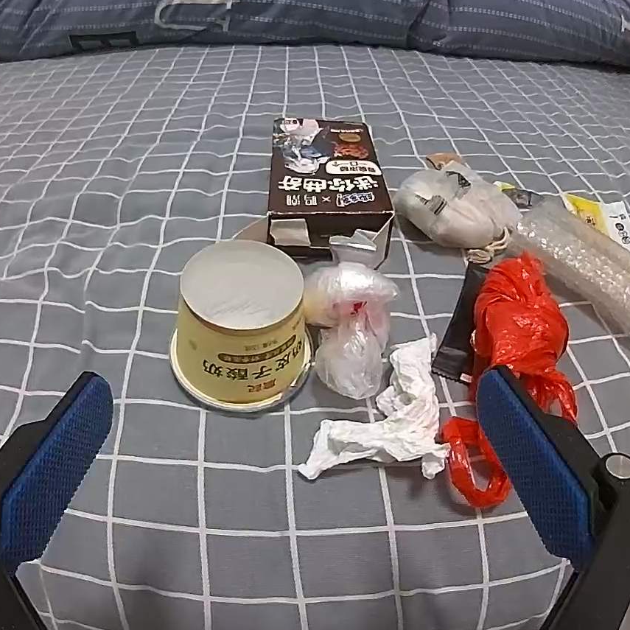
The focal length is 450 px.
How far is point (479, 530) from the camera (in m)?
0.189
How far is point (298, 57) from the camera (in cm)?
74.0
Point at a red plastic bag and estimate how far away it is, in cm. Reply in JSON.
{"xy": [523, 333], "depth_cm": 22.2}
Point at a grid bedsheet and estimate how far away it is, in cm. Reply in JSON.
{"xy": [32, 219], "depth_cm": 38.3}
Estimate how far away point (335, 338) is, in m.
0.253
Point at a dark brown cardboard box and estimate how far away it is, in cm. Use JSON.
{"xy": [326, 186], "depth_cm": 34.0}
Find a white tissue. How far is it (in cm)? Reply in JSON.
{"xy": [404, 436], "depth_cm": 21.0}
